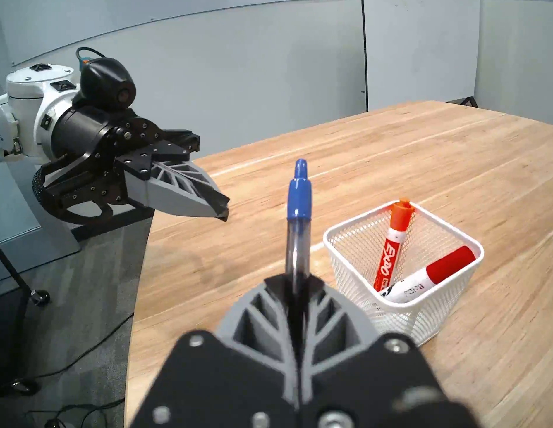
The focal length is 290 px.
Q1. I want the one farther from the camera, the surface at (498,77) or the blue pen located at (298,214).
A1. the surface at (498,77)

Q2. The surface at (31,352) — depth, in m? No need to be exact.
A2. about 1.18 metres

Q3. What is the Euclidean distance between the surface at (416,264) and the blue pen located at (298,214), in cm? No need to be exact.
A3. about 20 centimetres

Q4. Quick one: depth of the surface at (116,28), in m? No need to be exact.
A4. about 1.45 metres

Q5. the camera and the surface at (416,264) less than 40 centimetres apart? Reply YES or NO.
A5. YES

